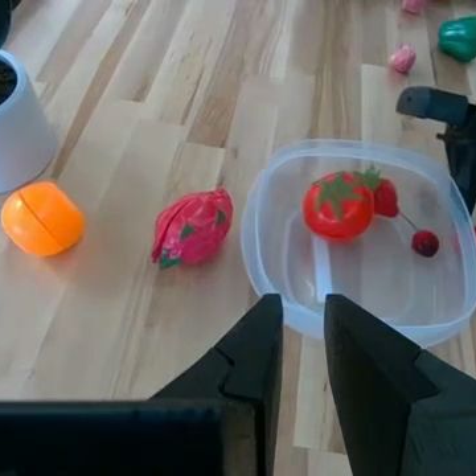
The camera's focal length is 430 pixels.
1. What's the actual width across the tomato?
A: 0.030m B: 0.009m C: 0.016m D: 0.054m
D
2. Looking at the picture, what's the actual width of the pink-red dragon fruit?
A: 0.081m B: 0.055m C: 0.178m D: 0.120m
B
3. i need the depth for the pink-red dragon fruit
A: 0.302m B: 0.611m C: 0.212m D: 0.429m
A
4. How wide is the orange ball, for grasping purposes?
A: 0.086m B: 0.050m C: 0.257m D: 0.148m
B
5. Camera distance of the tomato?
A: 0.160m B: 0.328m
B
